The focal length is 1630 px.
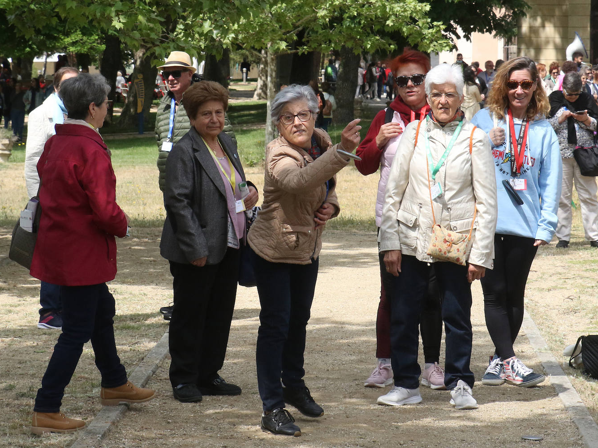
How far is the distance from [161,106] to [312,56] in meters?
41.9

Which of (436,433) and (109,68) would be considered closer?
(436,433)

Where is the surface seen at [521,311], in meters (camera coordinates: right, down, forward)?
(1.48, 0.58, 10.84)

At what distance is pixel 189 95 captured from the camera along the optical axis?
31.8 feet

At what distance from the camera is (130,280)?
58.1 ft

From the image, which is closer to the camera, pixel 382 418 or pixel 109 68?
pixel 382 418

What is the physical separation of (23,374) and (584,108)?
10689mm

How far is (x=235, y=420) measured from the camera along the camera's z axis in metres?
9.33

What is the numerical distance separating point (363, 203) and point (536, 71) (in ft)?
61.6

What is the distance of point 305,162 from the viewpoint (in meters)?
8.75

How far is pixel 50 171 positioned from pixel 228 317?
1.95m

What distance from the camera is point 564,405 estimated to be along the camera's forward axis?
9.83m

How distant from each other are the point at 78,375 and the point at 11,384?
1.96 feet

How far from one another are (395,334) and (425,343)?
102 centimetres

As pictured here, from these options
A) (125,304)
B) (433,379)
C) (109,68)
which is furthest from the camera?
(109,68)

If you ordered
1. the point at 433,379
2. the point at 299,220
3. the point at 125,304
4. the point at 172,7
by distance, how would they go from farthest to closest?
1. the point at 172,7
2. the point at 125,304
3. the point at 433,379
4. the point at 299,220

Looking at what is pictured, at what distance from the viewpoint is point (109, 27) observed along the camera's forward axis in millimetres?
18015

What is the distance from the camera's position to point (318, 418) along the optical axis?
9.45 m

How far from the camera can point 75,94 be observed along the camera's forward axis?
29.1 ft

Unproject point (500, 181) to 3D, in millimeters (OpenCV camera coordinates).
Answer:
(1306, -276, 10574)

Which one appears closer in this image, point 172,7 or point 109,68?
point 172,7

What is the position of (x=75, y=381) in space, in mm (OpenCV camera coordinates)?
(-1467, 1032, 10687)

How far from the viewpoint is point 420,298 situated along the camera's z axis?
381 inches
